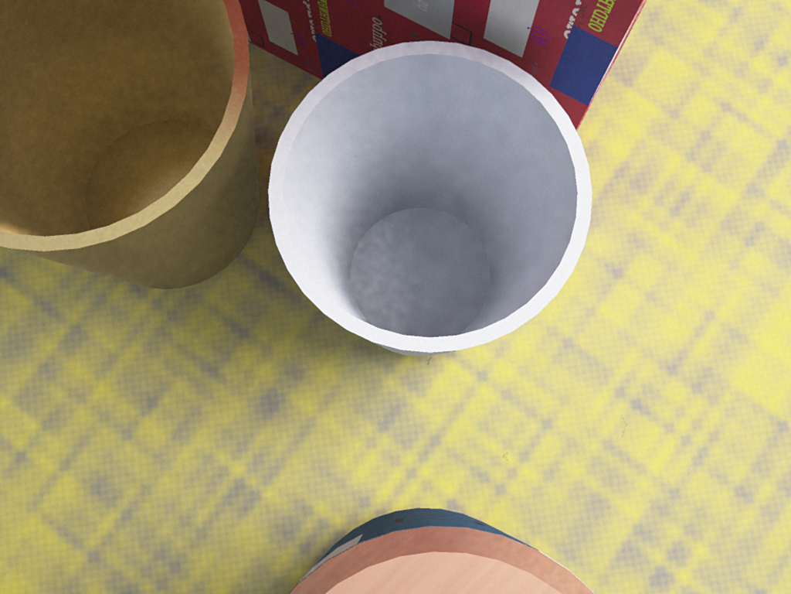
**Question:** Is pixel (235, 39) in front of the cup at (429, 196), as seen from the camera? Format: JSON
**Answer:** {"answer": true}

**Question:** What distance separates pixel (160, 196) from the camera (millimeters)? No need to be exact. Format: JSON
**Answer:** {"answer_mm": 283}

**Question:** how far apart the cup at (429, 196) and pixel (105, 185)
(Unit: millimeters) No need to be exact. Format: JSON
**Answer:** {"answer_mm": 99}

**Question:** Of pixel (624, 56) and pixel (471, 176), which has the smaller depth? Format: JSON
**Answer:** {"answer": "pixel (471, 176)"}

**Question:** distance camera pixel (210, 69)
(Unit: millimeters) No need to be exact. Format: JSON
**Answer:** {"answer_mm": 244}

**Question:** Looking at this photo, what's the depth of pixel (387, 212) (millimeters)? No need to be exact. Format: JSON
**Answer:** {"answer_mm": 279}

